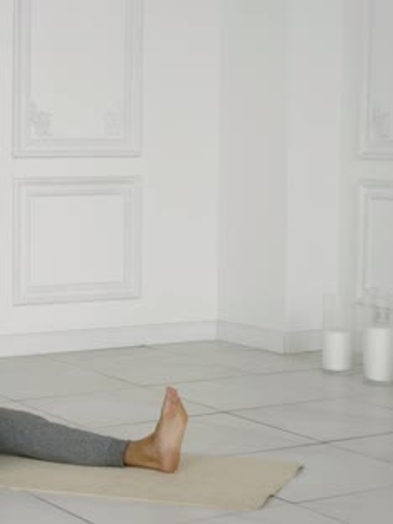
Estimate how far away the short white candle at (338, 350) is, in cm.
562.5
